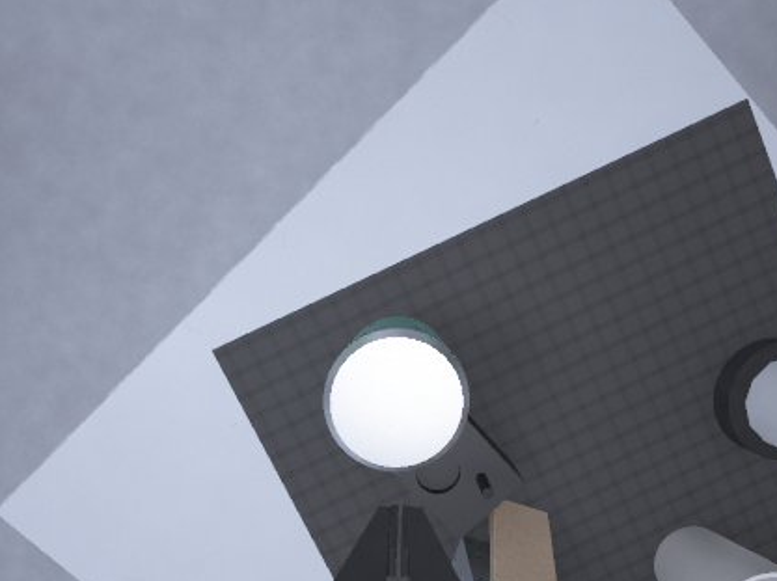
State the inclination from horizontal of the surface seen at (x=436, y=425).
0 deg
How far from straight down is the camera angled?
1 deg
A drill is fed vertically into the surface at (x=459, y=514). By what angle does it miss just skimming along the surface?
90 deg
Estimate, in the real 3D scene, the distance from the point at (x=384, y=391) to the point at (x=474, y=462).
112 millimetres
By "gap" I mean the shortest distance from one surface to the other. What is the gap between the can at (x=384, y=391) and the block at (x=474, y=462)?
7 millimetres
